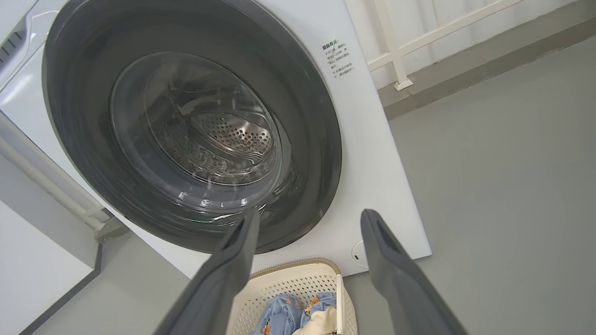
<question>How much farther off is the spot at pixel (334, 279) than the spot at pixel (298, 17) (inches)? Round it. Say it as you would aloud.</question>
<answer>nine inches</answer>
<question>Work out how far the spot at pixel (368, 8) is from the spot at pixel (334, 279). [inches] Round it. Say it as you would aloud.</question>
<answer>forty inches</answer>
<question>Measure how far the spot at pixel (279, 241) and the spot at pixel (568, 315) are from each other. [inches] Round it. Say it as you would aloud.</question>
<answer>nineteen inches</answer>
